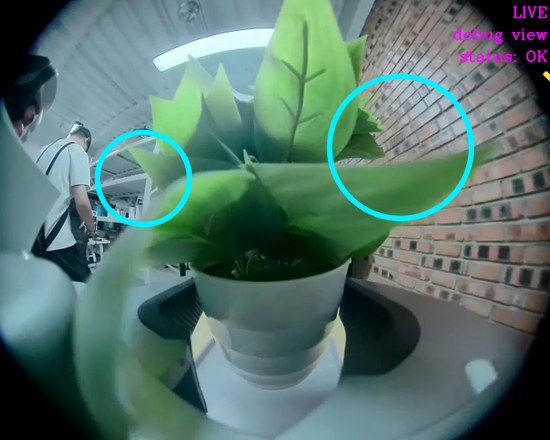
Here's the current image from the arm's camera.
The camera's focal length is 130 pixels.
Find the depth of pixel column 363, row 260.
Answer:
about 0.816 metres
